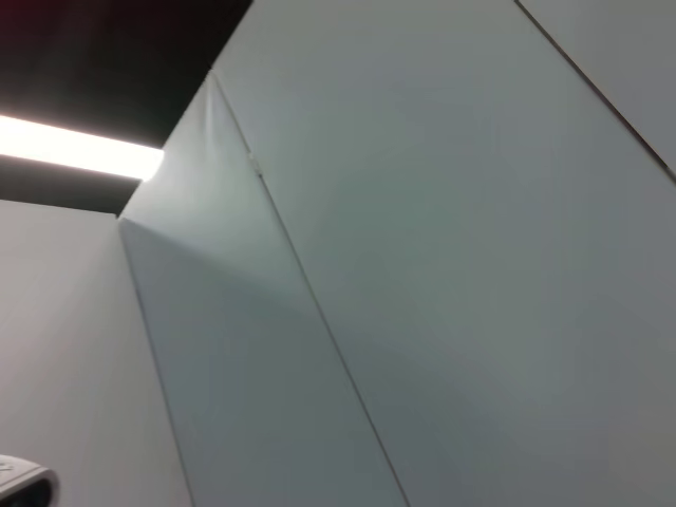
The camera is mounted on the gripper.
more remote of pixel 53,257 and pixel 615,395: Pixel 53,257.
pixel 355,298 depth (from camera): 77.5 cm.
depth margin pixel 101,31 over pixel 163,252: 160.8 cm.
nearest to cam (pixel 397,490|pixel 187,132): Pixel 397,490.
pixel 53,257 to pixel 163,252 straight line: 18.7 cm.
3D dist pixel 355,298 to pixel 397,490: 22.2 cm.
